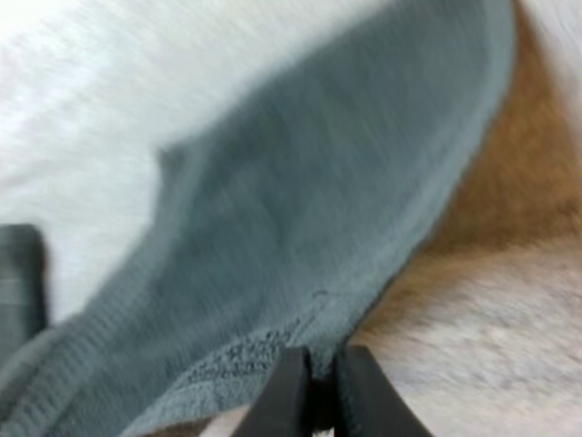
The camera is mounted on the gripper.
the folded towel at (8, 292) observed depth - 21 inches
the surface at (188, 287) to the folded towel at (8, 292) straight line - 8 inches
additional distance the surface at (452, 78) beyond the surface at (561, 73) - 2 inches
